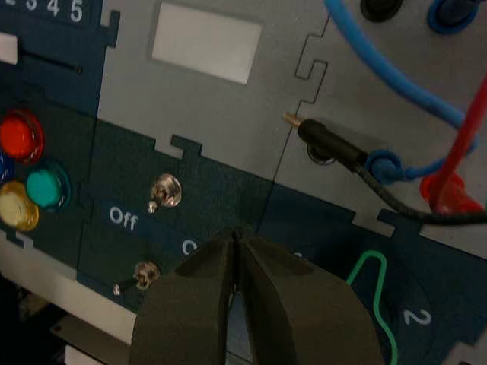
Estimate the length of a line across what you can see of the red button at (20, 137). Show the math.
True size ≈ 3.0 cm
Edges: (20, 110), (20, 161)
Size in the image = 161 − 110 = 51 px
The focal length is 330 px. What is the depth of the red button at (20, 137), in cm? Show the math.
Distance from the camera = focal length × true size / size in the image = 330 × 3.0 / 51 = 19.4 cm
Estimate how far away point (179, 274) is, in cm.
9.1
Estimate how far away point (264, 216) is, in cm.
15.4
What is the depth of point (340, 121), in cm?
13.3
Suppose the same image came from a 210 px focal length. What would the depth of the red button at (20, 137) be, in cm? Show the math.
Distance from the camera = focal length × true size / size in the image = 210 × 3.0 / 51 = 12.4 cm
